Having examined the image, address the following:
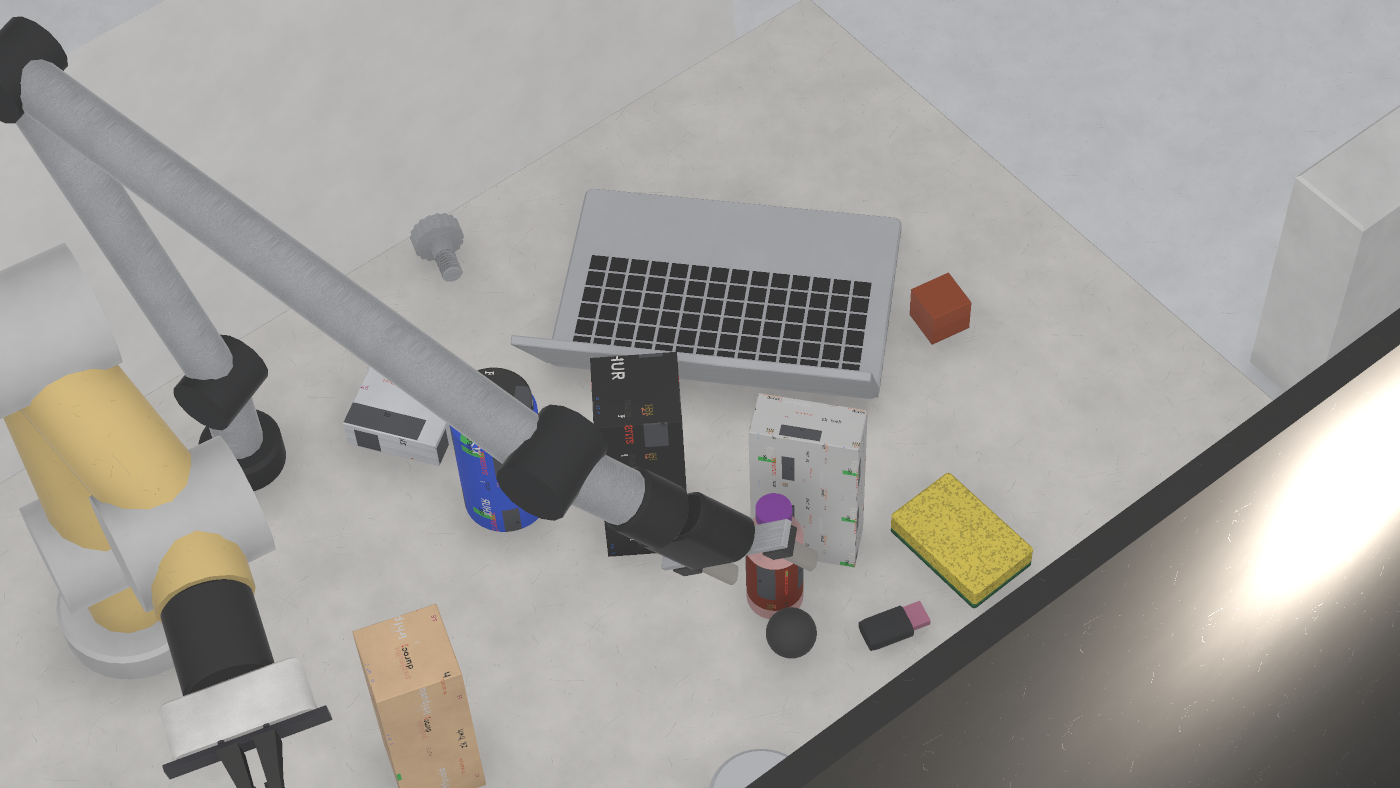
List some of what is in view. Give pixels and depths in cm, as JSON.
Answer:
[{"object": "bottle", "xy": [769, 575], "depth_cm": 209.2}, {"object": "box", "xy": [812, 469], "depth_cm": 206.8}]

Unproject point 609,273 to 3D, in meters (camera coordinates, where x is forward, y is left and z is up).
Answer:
(2.357, 0.084, 0.112)

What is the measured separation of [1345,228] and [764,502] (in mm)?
1225

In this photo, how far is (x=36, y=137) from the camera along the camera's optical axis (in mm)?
1950

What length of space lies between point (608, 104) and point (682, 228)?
0.373 meters

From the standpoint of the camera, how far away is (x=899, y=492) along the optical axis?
2221mm

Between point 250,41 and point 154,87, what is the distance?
100mm

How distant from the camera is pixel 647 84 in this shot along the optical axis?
2.739 meters

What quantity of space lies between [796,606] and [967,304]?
338mm

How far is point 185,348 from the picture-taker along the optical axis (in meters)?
2.107

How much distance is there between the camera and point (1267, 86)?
11.899 ft

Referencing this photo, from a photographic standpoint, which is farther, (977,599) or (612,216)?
(612,216)

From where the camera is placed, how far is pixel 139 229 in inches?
80.02

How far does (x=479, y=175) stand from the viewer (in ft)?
8.700

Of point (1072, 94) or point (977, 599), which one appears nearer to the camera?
point (977, 599)

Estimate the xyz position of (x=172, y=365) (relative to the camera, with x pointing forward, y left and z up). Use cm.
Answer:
(253.0, 52.7, 2.8)

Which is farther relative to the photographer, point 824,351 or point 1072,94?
point 1072,94

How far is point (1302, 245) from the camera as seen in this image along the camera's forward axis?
122.06 inches
